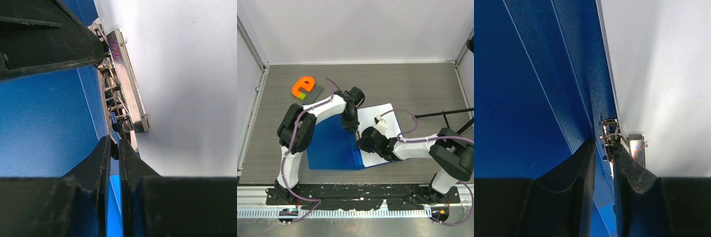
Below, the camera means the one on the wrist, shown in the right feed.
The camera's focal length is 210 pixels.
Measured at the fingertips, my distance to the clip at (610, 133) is 1.6 centimeters.
